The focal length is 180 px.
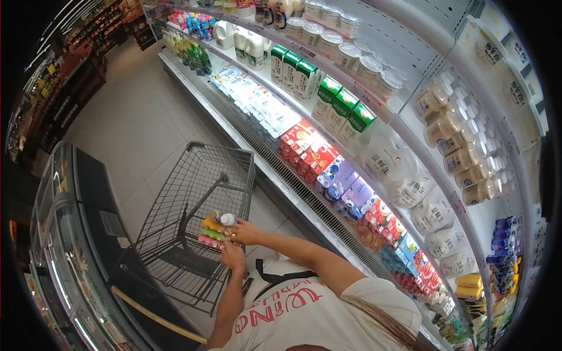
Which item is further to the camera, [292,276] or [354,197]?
[354,197]

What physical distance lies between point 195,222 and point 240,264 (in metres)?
0.572

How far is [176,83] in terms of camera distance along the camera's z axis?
1620 mm

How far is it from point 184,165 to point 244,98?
1.708 ft

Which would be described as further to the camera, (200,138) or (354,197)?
(200,138)

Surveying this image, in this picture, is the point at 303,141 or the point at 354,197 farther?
the point at 303,141

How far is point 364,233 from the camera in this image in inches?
33.28

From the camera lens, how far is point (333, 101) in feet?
1.987

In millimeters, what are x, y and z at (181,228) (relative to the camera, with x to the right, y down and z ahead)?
(-600, 315, 948)

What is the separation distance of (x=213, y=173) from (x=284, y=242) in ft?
2.387

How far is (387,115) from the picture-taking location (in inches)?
16.75

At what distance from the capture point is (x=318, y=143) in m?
0.842

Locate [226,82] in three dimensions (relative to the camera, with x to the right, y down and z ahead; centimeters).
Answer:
(-37.8, -66.0, 110.2)

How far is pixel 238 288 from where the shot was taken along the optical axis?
47.0 cm

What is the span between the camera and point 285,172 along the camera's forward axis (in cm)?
107.4

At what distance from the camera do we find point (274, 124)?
853 millimetres

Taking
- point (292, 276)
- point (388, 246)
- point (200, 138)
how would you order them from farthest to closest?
point (200, 138), point (388, 246), point (292, 276)

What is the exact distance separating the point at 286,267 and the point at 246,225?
9.65 inches

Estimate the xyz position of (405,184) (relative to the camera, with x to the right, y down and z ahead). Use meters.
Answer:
(0.519, 0.034, 0.613)

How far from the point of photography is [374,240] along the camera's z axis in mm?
832

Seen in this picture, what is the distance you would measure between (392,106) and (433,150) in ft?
0.570

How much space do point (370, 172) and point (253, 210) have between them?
1.026m

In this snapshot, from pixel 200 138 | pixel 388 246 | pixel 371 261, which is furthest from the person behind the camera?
pixel 200 138
